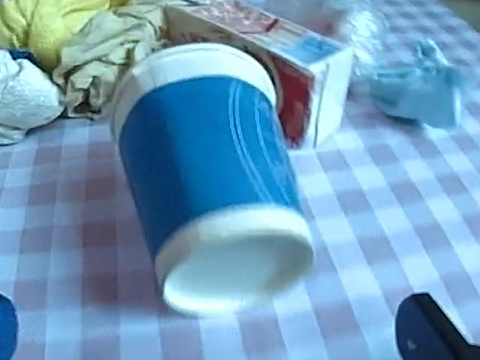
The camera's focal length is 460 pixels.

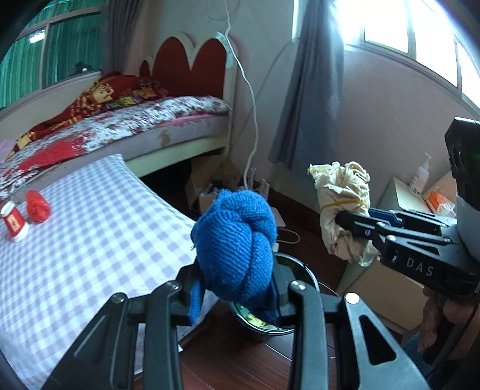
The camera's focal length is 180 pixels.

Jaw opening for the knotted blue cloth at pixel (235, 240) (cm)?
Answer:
3.8
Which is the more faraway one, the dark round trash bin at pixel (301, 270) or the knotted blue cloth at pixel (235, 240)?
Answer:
dark round trash bin
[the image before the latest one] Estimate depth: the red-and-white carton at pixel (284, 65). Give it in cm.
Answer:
20.8
